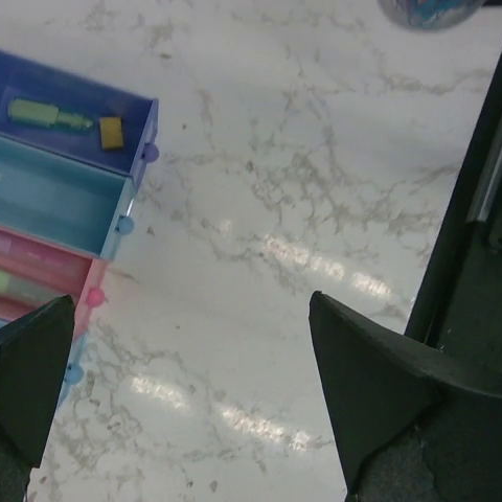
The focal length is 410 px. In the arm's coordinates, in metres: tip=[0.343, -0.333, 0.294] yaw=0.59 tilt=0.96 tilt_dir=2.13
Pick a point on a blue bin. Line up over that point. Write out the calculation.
Blue bin: at (1, 77)
Where the gripper would land: (182, 292)
Error right in the image: about -0.180 m
Error up in the image: about 0.213 m
Image right, in the arm's axes = (cos(yaw), sin(yaw)) = (cos(0.59), sin(0.59)) = (0.831, 0.556)
Image up, in the arm's axes = (-sin(yaw), cos(yaw)) = (-0.556, 0.831)
Move = error right * image right + error up * image up = -0.180 * (0.831, 0.556) + 0.213 * (-0.556, 0.831) = (-0.268, 0.077) m
Target = tip + move = (0.343, -0.333) + (-0.268, 0.077) = (0.075, -0.256) m
Length of the move = sqrt((-0.268)^2 + 0.077^2) = 0.279 m
Already lined up (within 0.02 m)? 0.279 >= 0.02, so no
